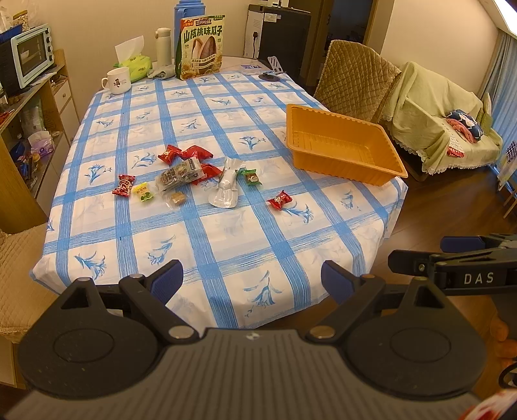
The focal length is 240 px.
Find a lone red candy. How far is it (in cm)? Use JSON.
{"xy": [279, 200], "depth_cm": 41.3}
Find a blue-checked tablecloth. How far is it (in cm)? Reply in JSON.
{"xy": [206, 245], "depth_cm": 35.9}
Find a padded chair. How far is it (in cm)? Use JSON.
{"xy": [355, 87], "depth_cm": 101.3}
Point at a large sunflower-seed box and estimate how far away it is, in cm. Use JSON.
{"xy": [200, 46], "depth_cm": 73.7}
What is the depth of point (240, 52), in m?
1.424
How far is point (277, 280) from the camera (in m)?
0.332
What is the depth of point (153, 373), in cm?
4.0
